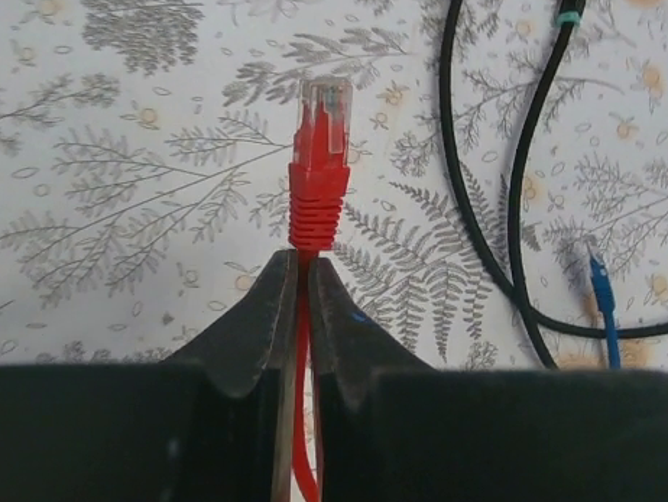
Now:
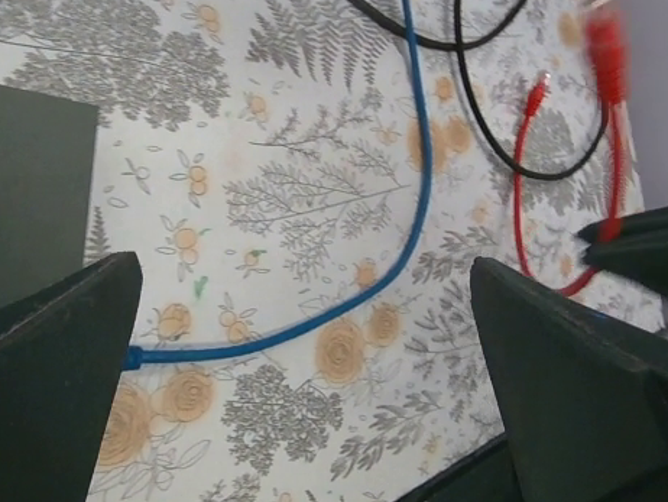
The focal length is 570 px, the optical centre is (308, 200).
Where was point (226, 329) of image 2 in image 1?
out of view
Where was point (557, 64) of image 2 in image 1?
out of view
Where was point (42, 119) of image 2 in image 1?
out of view
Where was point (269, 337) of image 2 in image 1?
out of view
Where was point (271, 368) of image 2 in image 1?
out of view
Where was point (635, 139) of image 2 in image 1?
out of view
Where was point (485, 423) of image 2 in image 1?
out of view
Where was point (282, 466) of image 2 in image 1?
out of view
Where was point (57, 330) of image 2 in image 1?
on the gripper
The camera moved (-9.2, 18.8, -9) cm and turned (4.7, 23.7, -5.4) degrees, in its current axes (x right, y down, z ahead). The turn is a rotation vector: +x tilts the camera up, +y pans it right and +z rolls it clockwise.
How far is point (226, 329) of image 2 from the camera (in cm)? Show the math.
In image 1: out of view, so can't triangulate
Depth by eye ≈ 31.6 cm
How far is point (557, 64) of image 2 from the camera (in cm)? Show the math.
In image 1: out of view, so can't triangulate
Depth by eye ≈ 57.5 cm
